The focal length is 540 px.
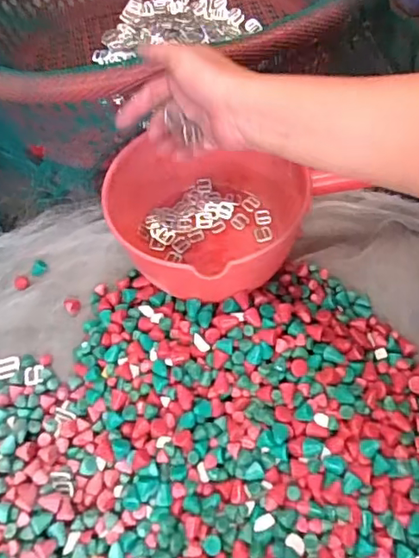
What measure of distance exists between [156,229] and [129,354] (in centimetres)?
13.8

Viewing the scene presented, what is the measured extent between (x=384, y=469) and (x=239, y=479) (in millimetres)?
118

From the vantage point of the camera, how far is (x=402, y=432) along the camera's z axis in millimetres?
480

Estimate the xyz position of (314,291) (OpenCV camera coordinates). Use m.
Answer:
(0.102, 0.008, 0.535)

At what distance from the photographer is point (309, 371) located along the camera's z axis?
0.494 m

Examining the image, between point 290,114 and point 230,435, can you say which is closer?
point 290,114

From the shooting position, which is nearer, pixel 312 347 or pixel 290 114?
pixel 290 114

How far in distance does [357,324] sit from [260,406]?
11.6 cm

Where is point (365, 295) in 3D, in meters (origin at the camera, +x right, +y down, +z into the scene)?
(0.151, 0.012, 0.536)

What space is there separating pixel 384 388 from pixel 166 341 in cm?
19.4

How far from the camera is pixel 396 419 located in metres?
0.484

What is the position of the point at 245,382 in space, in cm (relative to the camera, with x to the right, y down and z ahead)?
(3.1, 8.6, 49.9)

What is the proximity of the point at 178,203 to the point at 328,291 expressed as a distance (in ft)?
0.614

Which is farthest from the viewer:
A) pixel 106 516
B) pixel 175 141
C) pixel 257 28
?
pixel 257 28

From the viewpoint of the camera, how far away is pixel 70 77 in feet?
1.443

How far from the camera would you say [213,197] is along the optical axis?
0.596m

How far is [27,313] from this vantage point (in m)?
0.557

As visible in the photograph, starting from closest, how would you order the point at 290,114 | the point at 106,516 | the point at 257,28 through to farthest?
the point at 290,114 < the point at 106,516 < the point at 257,28

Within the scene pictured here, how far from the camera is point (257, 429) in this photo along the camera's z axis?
0.491 m

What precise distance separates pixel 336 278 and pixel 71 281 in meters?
0.269

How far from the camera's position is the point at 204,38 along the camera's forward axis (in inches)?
26.93

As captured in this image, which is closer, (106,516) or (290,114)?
(290,114)

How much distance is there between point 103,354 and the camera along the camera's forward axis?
0.520 m
